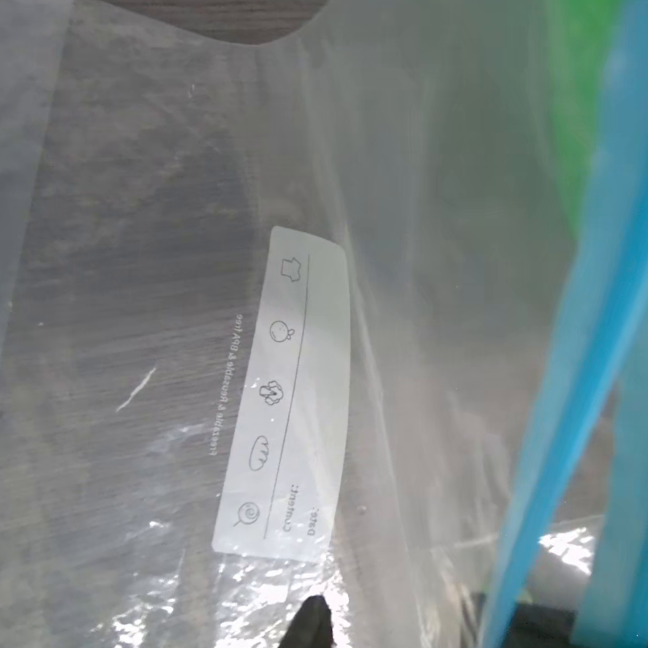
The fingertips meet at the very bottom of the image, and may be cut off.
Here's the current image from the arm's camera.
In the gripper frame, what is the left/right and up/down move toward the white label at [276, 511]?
5.1 cm to the left and 5.7 cm down

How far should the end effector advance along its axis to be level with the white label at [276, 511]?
~9.2 cm

